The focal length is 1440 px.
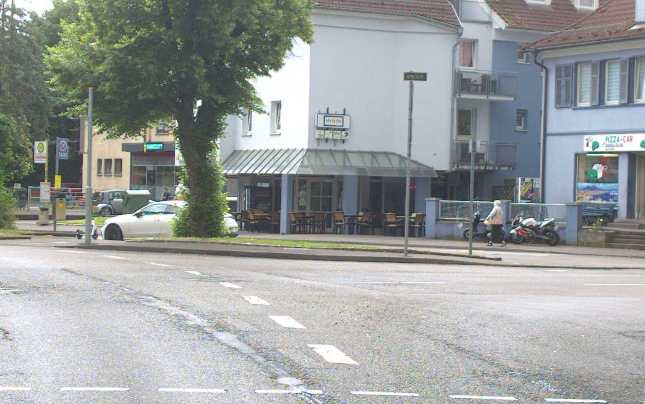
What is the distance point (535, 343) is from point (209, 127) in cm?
2482

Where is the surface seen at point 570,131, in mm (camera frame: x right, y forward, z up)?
(9341, 54291, 2638)

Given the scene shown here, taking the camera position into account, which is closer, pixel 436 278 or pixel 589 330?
pixel 589 330

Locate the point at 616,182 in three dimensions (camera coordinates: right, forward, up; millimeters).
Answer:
(10650, 52371, 706)

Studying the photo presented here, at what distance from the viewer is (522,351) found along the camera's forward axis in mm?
14037

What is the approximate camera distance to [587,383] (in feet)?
39.0

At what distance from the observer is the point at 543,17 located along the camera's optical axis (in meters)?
61.2

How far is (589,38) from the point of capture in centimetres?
5301

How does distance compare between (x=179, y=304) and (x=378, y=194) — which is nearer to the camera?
(x=179, y=304)

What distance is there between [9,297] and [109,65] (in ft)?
66.6

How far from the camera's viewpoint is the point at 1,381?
10785mm

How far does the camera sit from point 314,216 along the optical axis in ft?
190

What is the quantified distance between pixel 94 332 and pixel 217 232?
24160 millimetres

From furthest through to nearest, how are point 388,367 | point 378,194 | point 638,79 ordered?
point 378,194, point 638,79, point 388,367

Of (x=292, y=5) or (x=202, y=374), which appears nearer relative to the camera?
(x=202, y=374)

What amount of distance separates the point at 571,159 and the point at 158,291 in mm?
36200

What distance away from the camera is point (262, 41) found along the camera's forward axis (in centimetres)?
3868

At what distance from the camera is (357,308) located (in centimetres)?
1837

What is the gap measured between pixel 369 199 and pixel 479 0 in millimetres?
10929

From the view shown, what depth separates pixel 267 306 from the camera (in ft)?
59.9

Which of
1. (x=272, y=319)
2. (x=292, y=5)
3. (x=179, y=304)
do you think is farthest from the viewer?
(x=292, y=5)

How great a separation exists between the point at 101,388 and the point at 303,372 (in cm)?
188

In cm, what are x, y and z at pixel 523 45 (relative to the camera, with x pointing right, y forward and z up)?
(852, 6107, 657)
